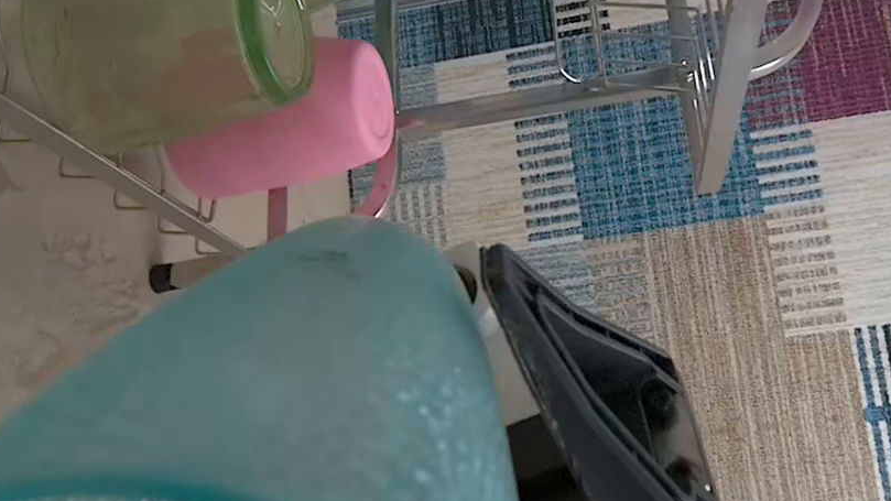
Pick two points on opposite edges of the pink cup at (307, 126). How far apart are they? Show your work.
Real size ≈ 11.4 cm
Opposite edges: (207, 197), (385, 72)
Size in the image = √((385 - 207)² + (197 - 72)²) = 218 px
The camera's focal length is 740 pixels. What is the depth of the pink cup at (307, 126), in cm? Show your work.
Distance from the camera = focal length · real size / size in the image = 740 · 11.4 / 218 = 38.7 cm
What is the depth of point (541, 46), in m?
0.839
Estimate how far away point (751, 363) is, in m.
0.756
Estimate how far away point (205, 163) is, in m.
0.382
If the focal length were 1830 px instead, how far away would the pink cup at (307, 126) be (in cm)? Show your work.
Distance from the camera = focal length · real size / size in the image = 1830 · 11.4 / 218 = 95.7 cm
